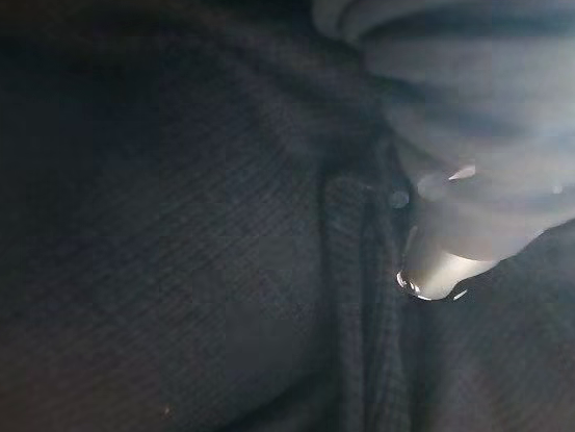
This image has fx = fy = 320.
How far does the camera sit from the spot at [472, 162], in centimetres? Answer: Roughly 5.8 centimetres from the viewpoint.
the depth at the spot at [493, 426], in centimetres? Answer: That's 7.0 centimetres.
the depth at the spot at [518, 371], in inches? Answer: The camera is 2.9 inches from the spot at [518, 371].
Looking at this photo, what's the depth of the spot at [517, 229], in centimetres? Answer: Approximately 6.2 centimetres.
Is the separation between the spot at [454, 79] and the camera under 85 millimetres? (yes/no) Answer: Yes.
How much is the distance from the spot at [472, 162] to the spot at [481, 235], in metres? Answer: Looks like 0.015 metres.
